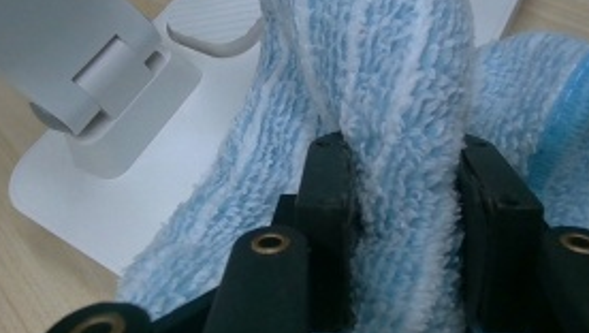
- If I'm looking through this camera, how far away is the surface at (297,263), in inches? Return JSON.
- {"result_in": 2.5}
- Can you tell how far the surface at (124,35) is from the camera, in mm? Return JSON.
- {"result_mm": 157}
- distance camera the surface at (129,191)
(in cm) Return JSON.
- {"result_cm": 16.9}
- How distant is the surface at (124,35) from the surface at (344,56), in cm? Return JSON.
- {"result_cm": 10.0}
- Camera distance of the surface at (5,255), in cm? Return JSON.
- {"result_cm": 17.0}
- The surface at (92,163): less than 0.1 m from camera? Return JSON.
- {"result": false}
